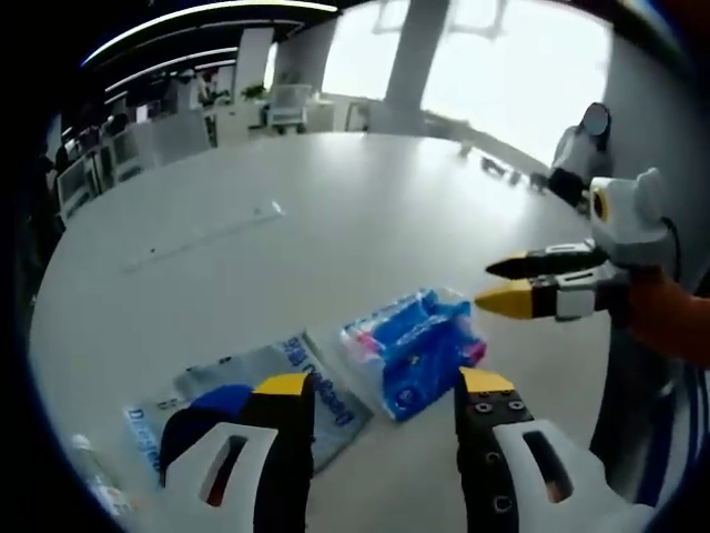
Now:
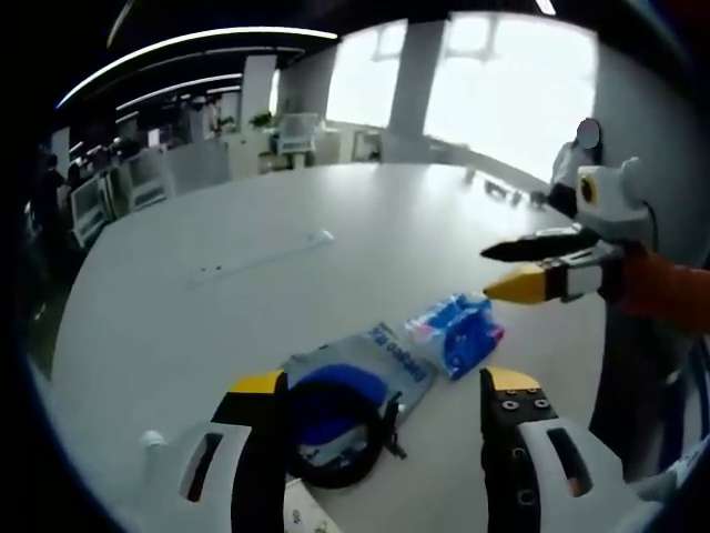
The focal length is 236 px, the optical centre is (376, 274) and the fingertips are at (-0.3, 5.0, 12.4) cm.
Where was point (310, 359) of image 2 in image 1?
[205, 375]
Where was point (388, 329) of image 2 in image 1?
[310, 342]
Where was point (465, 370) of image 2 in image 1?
[418, 408]
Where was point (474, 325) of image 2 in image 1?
[443, 339]
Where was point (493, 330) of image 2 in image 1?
[470, 346]
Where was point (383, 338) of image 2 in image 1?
[300, 354]
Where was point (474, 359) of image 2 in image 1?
[436, 389]
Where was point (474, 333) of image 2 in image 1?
[442, 350]
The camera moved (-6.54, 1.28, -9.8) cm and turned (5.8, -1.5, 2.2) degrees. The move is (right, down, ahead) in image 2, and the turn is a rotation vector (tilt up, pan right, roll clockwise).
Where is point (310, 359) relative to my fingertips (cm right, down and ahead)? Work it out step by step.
Match in image 1: (205, 375)
Lens distortion: too large to triangulate
Depth by eye ≈ 24.5 cm
Right of the camera ≈ -7.5 cm
Down from the camera ≈ 9.5 cm
From the fingertips = (right, down, depth) − fingertips = (-7.5, 9.5, 24.5) − (-0.3, 5.0, 12.4) = (-7.2, 4.5, 12.1) cm
Is that point where the fingertips would close? no
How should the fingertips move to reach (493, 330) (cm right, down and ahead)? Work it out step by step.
Match in image 1: (470, 346)
Lens distortion: noticeable, but triangulation still works here
Without the rotation = (470, 346) rotated by (-5.8, 1.5, -2.2) degrees = (484, 370)
Parallax in y = 370 − 330 = 40 px
Pixels from centre = 370 − 274 = 96 px
Depth = (focal length × move down − pixels from centre × move ahead) / parallax = (236 × 1.28 − 96 × (-9.8)) / 40 = (302.08 − (-940.8)) / 40 = 1242.88 / 40 = 31.1 cm
Right of the camera ≈ 17.2 cm
Down from the camera ≈ 8.3 cm
From the fingertips = (right, down, depth) − fingertips = (17.2, 8.3, 31.1) − (-0.3, 5.0, 12.4) = (17.5, 3.3, 18.7) cm
Is that point where the fingertips would close? no
